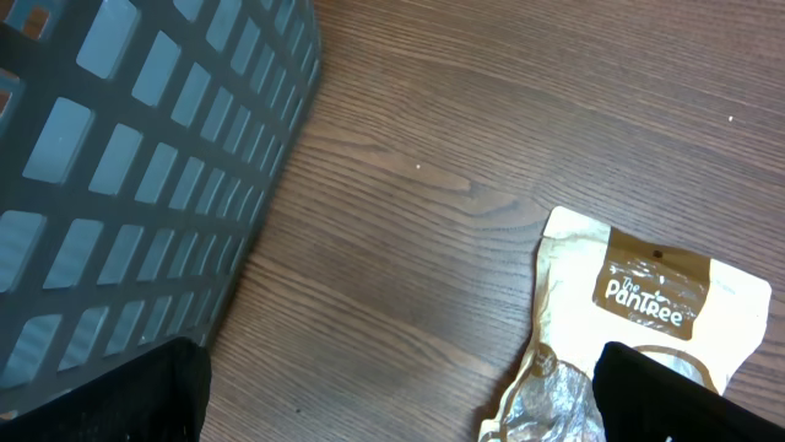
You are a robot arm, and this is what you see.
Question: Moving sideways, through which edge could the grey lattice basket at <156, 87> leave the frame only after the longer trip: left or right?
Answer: right

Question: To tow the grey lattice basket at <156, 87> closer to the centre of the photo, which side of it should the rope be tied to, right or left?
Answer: right

